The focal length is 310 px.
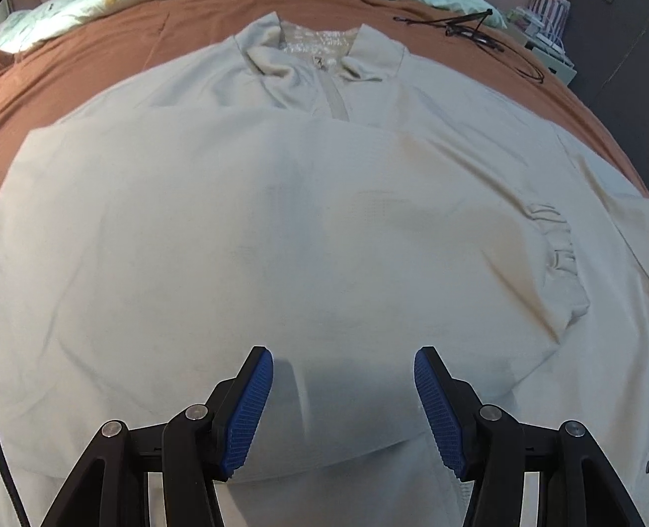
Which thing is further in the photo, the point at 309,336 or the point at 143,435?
the point at 309,336

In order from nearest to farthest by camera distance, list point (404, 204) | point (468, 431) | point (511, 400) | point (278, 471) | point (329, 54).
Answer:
point (468, 431)
point (278, 471)
point (511, 400)
point (404, 204)
point (329, 54)

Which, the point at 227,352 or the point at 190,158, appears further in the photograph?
the point at 190,158

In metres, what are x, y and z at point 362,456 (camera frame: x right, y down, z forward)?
(0.016, 0.085, 0.115)

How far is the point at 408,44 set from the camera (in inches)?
12.84

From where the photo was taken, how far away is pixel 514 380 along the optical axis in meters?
0.131

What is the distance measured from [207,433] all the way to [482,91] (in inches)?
16.06

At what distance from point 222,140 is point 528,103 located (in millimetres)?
412

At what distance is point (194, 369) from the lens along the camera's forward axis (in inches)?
4.74

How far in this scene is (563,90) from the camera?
1.373 ft

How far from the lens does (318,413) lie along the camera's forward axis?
11.9cm

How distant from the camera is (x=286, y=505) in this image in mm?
101

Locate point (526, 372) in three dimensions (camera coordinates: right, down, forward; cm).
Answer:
(11.0, 6.0, 13.3)

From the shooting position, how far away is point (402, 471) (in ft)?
0.373

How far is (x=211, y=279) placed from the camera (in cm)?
14.2

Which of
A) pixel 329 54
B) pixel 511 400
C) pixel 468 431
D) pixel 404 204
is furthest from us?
pixel 329 54

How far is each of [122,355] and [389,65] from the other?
33.9cm

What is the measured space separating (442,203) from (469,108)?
6.78 inches

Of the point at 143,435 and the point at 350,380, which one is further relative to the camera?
the point at 350,380

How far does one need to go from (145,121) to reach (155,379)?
0.191 metres

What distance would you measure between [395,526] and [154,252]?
0.183 m

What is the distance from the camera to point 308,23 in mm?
319

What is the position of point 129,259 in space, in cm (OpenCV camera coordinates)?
(-10.5, -0.3, 14.1)
